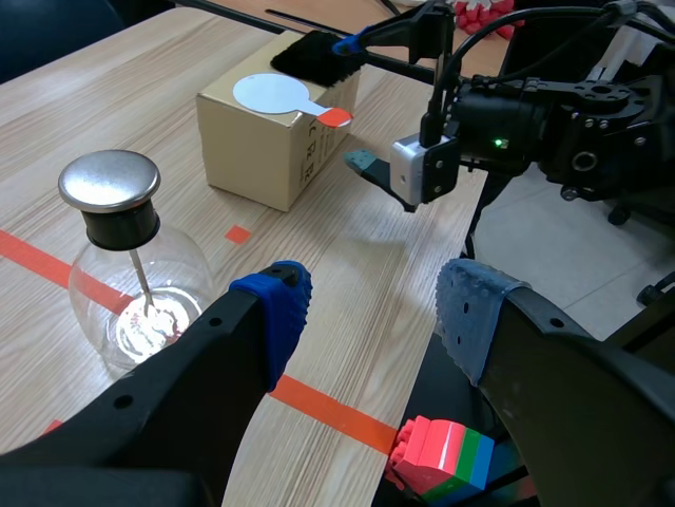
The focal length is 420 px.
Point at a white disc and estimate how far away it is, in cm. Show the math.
Position in the image: (272, 94)
Edge pixels: (233, 93), (308, 93)
Size in the image = 308 - 233 = 75 px
Actual size: about 6.9 cm
Distance from the camera = focal length * actual size / size in the image = 420 * 6.9 / 75 = 38.6 cm
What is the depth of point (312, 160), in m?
0.442
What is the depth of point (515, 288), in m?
0.113
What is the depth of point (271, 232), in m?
0.413
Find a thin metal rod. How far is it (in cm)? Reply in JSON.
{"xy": [132, 252], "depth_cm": 24.4}
